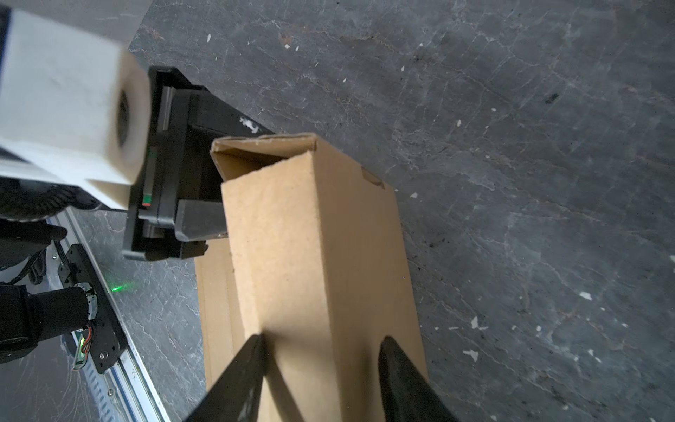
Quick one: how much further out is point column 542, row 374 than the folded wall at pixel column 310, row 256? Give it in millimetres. 98 mm.
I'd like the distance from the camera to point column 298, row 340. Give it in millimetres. 82 mm.
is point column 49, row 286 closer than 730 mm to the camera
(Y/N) Y.
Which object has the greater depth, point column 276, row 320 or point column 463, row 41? Point column 463, row 41.
